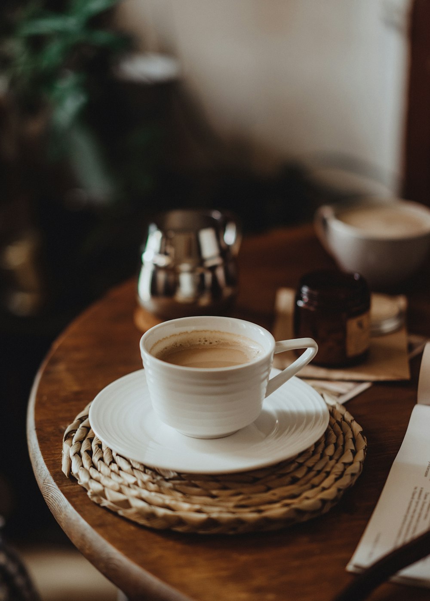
### i need the depth for the silver metal creamer jug
a: 45 in b: 98 in c: 30 in d: 66 in
c

### i need the depth for the brown glass jar
a: 26 in b: 13 in
a

### i need the depth for the jar lid @ (334, 288)
a: 28 in b: 49 in c: 16 in d: 86 in
a

### i need the depth for the white ceramic saucer
a: 31 in b: 46 in c: 21 in d: 67 in
c

### i need the depth for the woven straw placemat
a: 12 in b: 21 in
b

### i need the depth for the white coffee cup @ (216, 384)
a: 21 in b: 54 in c: 34 in
a

